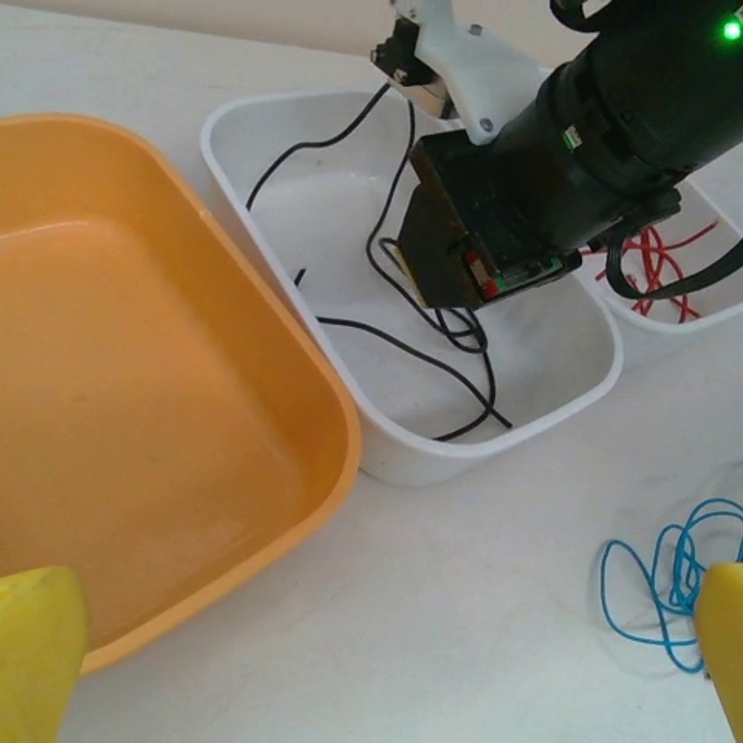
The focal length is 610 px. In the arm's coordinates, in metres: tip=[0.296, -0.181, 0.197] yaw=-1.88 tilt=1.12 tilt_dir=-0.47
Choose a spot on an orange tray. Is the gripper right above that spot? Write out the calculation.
Orange tray: pixel (324, 407)
Going straight down, the gripper lands at: (247, 733)
Error right in the picture ≈ 0.012 m
Error up in the picture ≈ 0.115 m
Picture right, in the arm's axes = (cos(yaw), sin(yaw)) = (cos(-1.88), sin(-1.88)) = (-0.304, -0.953)
Picture up, in the arm's axes = (-sin(yaw), cos(yaw)) = (0.953, -0.304)
Move = error right × picture right + error up × picture up = 0.012 × (-0.304, -0.953) + 0.115 × (0.953, -0.304) = (0.106, -0.046) m
Goal = tip + move = (0.296, -0.181) + (0.106, -0.046) = (0.402, -0.227) m
Distance to move = √(0.106² + (-0.046)²) = 0.116 m
Lined up (within 0.02 m)? 0.116 ≥ 0.02, so no
